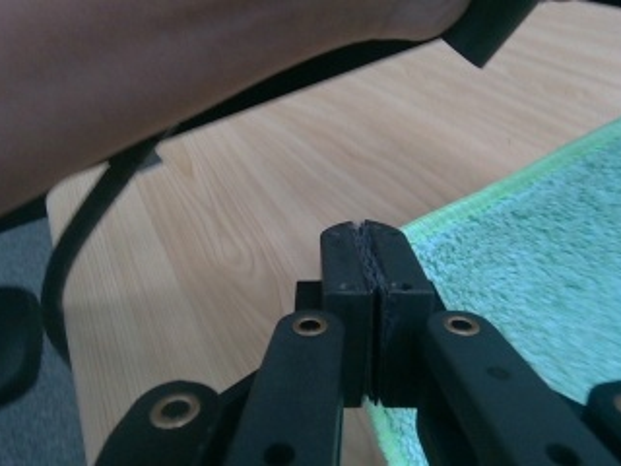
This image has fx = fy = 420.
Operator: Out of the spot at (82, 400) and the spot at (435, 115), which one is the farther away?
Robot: It's the spot at (435, 115).
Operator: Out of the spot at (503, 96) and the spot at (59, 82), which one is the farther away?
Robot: It's the spot at (503, 96).
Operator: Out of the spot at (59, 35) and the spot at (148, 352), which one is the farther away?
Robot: It's the spot at (148, 352).
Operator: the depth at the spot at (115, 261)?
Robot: 26 centimeters.
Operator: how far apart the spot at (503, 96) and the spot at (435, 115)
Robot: I get 6 centimeters.
